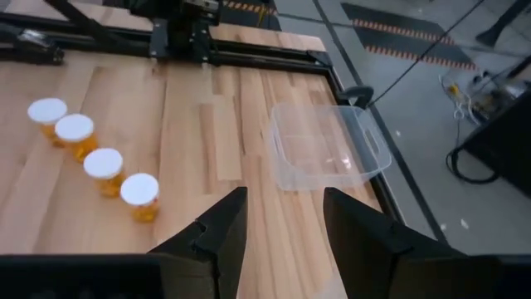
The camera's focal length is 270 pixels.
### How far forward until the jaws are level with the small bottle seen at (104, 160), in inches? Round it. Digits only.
9

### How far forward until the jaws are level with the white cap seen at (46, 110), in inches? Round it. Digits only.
11

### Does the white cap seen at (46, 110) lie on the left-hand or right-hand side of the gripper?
left

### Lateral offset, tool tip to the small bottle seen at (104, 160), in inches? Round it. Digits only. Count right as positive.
-9

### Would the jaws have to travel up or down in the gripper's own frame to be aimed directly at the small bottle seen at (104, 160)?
down

